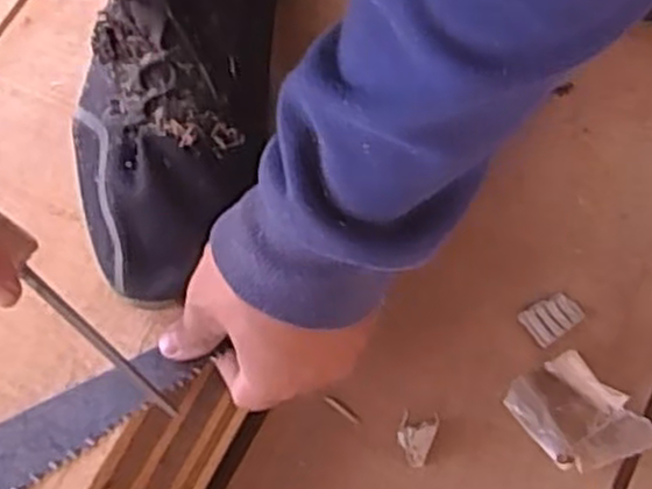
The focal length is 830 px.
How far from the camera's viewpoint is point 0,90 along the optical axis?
1.655 ft

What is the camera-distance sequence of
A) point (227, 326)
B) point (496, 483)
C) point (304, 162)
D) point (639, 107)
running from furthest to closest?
point (639, 107) → point (496, 483) → point (227, 326) → point (304, 162)

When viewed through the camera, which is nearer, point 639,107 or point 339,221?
point 339,221

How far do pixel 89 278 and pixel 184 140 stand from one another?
0.092 meters

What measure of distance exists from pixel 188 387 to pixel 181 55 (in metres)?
0.160

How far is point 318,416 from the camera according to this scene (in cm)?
45.4

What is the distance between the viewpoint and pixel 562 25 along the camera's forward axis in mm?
241

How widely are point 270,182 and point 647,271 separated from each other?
0.770 feet

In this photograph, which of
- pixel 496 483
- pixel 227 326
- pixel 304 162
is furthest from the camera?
pixel 496 483

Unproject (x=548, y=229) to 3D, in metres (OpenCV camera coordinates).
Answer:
(0.129, -0.009, 0.465)

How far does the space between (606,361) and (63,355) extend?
0.277 meters

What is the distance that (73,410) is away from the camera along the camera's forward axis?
1.394ft

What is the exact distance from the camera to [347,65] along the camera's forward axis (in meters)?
0.294

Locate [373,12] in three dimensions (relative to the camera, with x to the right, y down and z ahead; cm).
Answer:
(1.6, -7.6, 27.5)

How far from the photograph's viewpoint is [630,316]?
434 mm

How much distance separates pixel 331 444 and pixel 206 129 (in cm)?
17.4

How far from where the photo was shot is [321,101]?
29.3 centimetres

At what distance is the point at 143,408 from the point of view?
0.421 m

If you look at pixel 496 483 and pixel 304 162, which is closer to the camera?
pixel 304 162

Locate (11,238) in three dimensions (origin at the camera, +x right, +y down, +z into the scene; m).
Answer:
(-0.132, -0.002, 0.393)

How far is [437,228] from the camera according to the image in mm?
339

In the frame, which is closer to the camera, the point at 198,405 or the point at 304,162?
the point at 304,162

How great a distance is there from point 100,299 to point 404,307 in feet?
0.509
